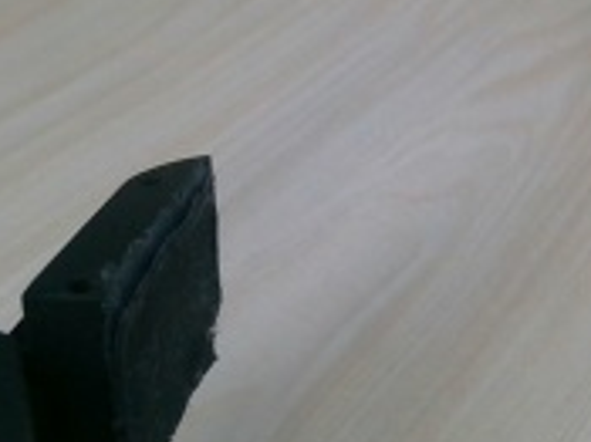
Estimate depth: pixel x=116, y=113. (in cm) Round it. 27 centimetres
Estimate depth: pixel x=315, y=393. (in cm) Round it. 23 centimetres
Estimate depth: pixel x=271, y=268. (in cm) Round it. 24 centimetres
